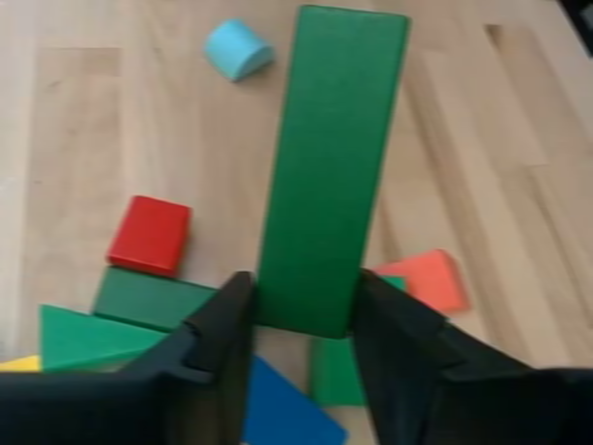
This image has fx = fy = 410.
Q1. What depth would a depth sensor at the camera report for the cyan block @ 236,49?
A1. ~24.7 cm

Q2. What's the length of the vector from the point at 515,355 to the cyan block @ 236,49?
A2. ~23.6 cm

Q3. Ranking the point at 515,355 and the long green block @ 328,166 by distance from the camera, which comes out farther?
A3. The point at 515,355

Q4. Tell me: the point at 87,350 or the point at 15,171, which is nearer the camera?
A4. The point at 87,350

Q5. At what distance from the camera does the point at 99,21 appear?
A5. ~24.9 cm

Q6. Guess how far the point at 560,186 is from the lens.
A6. ~29.0 cm

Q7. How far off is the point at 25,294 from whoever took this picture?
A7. ~17.6 cm

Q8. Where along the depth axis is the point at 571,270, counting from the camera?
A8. ~26.3 cm

